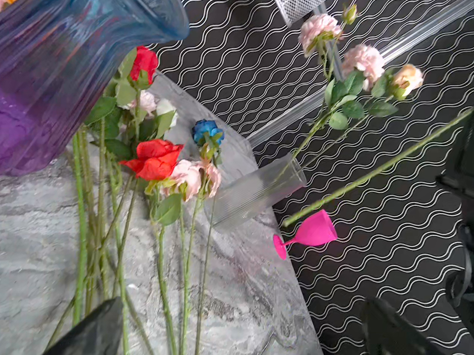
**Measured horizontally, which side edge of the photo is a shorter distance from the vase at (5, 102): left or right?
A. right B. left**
B

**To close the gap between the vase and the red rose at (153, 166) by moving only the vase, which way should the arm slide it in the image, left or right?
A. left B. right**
B

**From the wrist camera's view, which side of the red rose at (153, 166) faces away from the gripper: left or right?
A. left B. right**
A

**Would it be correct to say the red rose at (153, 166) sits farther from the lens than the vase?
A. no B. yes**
B

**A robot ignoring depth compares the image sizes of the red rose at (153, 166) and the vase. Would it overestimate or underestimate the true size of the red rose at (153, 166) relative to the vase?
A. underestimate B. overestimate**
A

